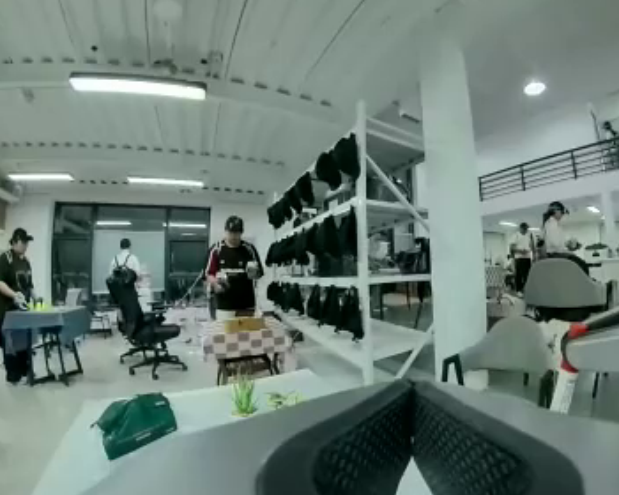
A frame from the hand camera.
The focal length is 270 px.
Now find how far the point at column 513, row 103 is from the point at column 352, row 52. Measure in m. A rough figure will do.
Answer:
around 5.4 meters
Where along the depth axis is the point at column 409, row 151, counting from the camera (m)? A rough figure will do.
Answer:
around 1.6 meters
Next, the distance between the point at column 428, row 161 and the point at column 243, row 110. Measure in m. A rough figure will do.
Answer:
around 2.4 meters
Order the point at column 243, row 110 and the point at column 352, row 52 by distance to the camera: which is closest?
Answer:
the point at column 352, row 52
